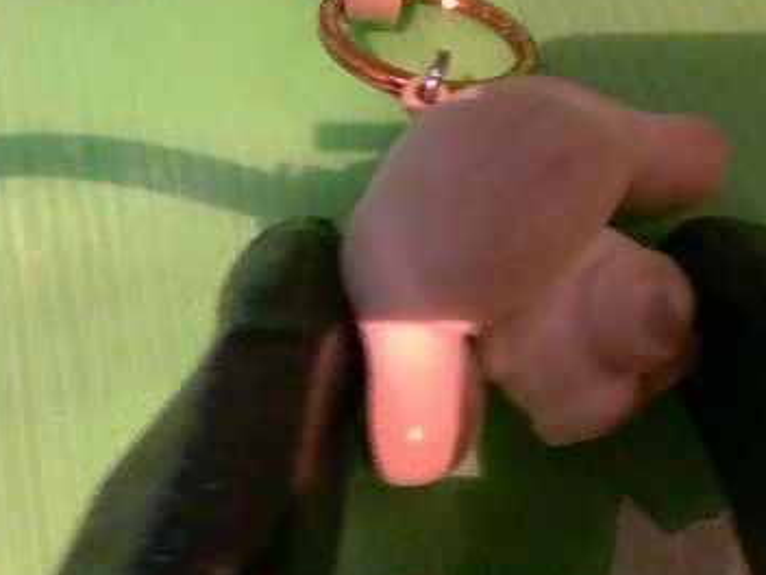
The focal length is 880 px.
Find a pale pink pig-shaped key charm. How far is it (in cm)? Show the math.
Position in the image: (486, 264)
Opposite edges: (514, 78), (572, 440)
Apparent size = sqrt((572 - 514)^2 + (440 - 78)^2) = 367 px
Actual size: about 3.6 cm
Distance = focal length * actual size / apparent size = 880 * 3.6 / 367 = 8.6 cm
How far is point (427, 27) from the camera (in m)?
0.119
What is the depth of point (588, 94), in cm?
9.2
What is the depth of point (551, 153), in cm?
8.6
